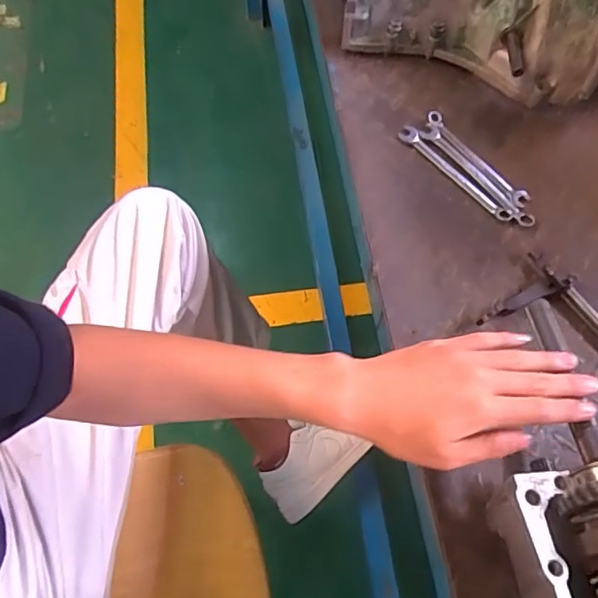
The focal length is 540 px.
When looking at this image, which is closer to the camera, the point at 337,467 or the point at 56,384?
the point at 56,384

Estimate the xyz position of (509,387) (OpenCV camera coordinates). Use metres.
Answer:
(0.148, 0.062, 0.379)

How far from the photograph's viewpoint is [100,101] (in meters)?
1.578

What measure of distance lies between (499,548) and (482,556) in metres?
0.015

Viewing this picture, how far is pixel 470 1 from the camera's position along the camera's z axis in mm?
633

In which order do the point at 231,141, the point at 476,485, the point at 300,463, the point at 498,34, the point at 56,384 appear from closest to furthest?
the point at 56,384, the point at 476,485, the point at 498,34, the point at 300,463, the point at 231,141

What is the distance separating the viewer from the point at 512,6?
0.602 metres

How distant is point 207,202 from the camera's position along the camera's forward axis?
1.625 metres

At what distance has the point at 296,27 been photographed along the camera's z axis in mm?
1610

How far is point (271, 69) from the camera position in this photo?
1570 mm

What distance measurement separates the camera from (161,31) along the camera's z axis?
162.1 cm

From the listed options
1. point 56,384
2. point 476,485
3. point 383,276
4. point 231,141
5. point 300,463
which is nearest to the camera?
point 56,384

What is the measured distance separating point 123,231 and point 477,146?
447mm

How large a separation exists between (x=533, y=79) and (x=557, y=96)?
1.60 inches

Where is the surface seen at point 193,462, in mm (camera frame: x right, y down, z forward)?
(-136, 210, 690)

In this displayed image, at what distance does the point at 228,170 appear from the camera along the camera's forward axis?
1.641 metres

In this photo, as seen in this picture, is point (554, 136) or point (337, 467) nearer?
point (554, 136)

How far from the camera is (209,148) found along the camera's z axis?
1650mm

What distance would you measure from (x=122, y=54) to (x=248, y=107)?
0.405 meters

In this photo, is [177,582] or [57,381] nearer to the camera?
[57,381]

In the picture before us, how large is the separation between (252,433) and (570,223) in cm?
52.2

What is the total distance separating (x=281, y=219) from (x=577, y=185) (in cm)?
104.7

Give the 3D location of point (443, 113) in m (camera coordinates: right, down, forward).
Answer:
(0.172, -0.222, 0.642)
